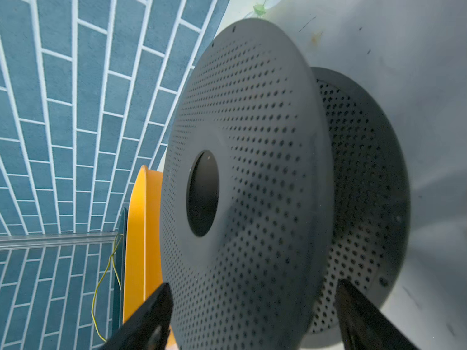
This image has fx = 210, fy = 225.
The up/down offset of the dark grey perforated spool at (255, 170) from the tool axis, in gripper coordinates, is 4.6 centimeters up.
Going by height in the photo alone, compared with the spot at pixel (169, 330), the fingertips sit higher.
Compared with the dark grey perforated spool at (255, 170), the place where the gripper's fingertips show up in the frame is lower.
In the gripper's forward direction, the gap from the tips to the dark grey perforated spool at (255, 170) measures 2.2 centimeters.
